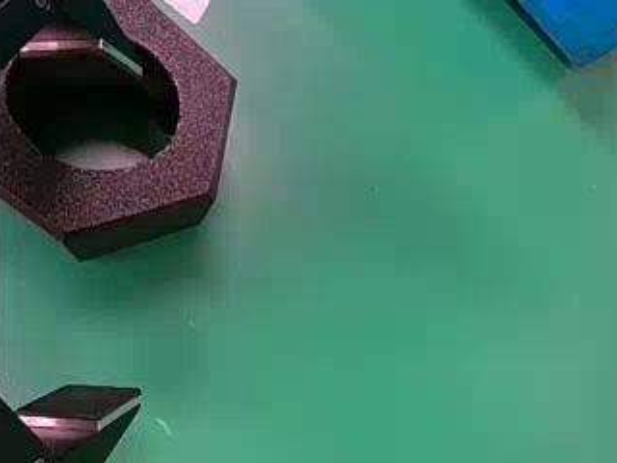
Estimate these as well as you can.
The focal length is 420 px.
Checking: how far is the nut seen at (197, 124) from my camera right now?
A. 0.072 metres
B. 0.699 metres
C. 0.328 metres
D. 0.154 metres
D. 0.154 metres
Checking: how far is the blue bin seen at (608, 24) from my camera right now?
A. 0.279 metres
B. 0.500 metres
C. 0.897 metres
A. 0.279 metres
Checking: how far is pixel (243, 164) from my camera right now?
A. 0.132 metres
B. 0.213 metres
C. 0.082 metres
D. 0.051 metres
B. 0.213 metres
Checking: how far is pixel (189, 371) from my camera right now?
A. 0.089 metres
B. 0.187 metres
B. 0.187 metres
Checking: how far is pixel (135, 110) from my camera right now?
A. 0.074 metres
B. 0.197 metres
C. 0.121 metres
B. 0.197 metres
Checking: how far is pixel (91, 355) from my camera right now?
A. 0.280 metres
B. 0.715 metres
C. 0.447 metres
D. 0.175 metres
D. 0.175 metres
